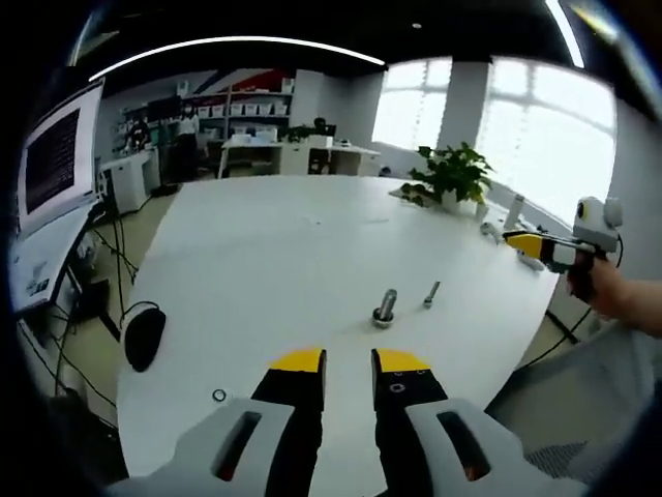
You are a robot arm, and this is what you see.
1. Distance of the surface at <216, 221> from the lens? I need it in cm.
55.7
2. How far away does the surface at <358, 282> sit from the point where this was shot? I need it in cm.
43.0
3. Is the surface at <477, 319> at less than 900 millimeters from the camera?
Yes.
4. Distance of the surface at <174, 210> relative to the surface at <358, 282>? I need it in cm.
67.3
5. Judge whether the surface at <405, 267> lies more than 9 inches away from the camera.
Yes.
